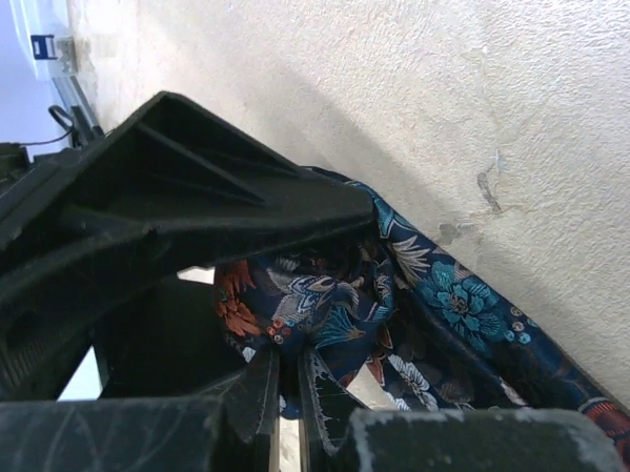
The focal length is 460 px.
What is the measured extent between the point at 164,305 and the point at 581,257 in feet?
0.44

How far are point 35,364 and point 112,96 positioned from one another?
1.333 feet

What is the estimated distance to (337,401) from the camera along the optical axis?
9.1 centimetres

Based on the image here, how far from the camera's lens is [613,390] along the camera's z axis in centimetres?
11.0

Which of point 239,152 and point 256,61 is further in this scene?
point 256,61

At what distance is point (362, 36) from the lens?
14.9 centimetres

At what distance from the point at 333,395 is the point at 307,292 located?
4.4cm

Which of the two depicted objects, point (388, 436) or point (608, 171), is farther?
point (608, 171)

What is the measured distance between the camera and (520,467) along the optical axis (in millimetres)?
31

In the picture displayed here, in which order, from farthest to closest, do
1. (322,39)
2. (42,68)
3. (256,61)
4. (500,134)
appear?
(42,68), (256,61), (322,39), (500,134)

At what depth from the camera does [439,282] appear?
13.9cm

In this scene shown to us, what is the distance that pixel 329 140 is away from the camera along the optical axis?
0.18 metres

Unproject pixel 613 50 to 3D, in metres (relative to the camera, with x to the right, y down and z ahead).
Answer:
(0.060, -0.037, 0.094)

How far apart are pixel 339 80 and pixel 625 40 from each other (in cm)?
9.0

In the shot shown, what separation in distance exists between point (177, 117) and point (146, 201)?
34 mm

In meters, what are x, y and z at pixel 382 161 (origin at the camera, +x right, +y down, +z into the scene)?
(0.023, -0.025, 0.155)

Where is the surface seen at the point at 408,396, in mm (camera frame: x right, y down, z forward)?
(32, 56, 158)

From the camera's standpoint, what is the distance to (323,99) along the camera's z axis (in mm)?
173

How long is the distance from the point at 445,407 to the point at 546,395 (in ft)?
0.11

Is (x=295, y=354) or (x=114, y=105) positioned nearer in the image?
(x=295, y=354)

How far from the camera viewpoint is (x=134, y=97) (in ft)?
1.23

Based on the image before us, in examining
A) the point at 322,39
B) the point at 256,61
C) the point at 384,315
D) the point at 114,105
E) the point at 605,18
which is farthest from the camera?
the point at 114,105

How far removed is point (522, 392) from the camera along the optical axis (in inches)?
4.92
